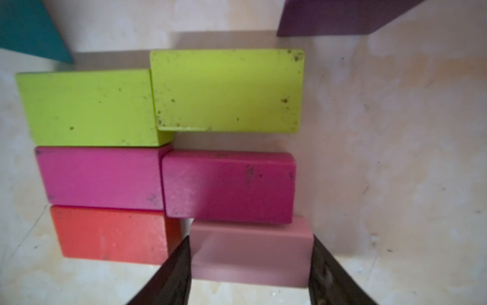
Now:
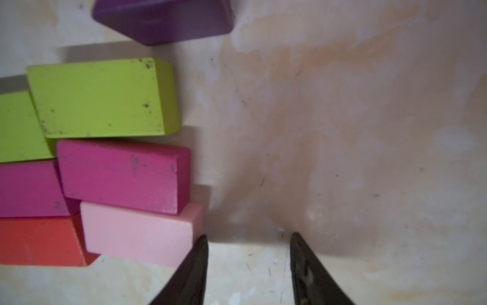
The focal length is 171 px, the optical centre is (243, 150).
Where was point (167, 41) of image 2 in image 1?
[305, 34]
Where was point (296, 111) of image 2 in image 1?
[418, 121]
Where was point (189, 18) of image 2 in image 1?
[363, 14]
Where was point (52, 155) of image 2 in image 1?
[158, 144]
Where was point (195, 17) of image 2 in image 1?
[371, 13]
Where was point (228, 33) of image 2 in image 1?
[368, 34]
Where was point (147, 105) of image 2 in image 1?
[286, 100]
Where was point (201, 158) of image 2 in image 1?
[306, 160]
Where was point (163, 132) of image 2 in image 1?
[297, 130]
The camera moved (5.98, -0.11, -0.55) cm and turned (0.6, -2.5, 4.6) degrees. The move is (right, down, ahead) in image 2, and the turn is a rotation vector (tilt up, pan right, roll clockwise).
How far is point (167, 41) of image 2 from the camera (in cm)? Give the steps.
Match in image 1: (305, 34)
Lens distortion: small, but non-square pixels can throw off triangulation
Estimated depth ~ 7.7 cm
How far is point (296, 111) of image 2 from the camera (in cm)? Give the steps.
Match in image 1: (418, 121)
Lens distortion: small
Corrected for the turn = (418, 121) rotated by (-0.6, 2.5, -4.6) degrees = (431, 107)
Disparity in x = 431 - 296 = 135 px
Pixels from centre = 431 - 243 = 188 px
Depth = (focal length * move right - pixels from centre * move ahead) / disparity = (171 * 5.98 - 188 * (-0.55)) / 135 = (1022.58 - (-103.4)) / 135 = 1125.98 / 135 = 8.3 cm
